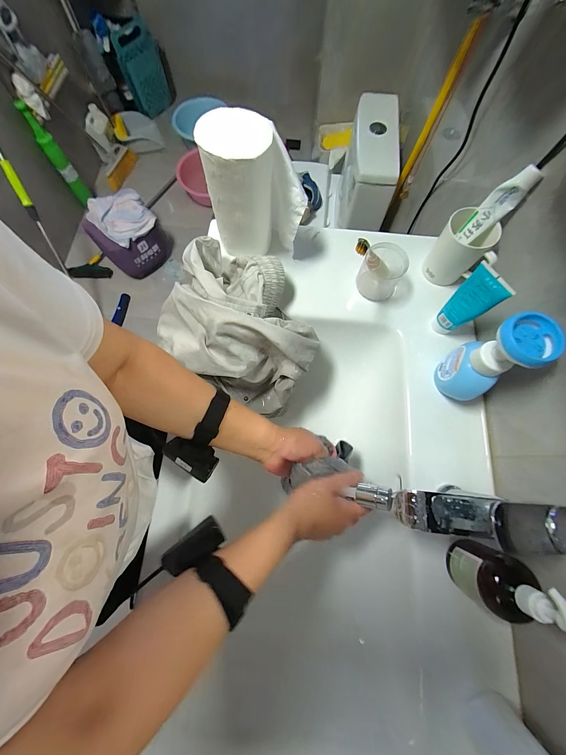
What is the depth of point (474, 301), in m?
0.43
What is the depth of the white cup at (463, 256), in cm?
48.1
